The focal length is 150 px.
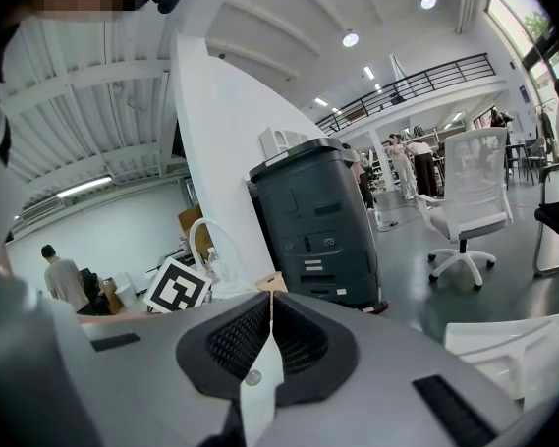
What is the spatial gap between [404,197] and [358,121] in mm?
2967

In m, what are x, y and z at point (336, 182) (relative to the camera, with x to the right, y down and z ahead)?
(0.255, -0.184, 0.629)

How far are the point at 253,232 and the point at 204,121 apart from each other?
68.0 centimetres

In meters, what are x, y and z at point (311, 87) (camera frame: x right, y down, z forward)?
(1.240, -4.998, 4.281)

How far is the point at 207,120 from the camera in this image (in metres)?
0.67

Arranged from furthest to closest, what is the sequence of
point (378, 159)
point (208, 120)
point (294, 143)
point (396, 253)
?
1. point (378, 159)
2. point (294, 143)
3. point (396, 253)
4. point (208, 120)

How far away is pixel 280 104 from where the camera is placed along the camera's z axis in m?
2.40

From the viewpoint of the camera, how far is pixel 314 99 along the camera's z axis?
15.795ft

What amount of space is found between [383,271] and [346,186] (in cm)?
98.1

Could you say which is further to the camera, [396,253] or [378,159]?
[378,159]

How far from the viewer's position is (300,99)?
15.904ft

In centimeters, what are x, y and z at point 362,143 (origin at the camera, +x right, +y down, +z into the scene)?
(294.8, -280.7, 453.3)

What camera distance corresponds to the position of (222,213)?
70.3 centimetres

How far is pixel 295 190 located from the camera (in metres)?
0.71

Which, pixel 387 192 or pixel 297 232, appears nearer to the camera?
pixel 297 232

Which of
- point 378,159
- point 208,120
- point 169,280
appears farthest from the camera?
point 378,159

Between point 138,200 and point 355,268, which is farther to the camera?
point 138,200

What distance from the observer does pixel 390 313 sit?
27.47 inches

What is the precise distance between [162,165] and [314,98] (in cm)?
580.3

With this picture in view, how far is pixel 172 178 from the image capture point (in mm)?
3079

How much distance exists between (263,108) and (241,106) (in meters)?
0.47

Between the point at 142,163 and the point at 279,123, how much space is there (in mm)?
2890

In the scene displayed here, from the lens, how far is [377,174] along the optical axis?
14.862 ft
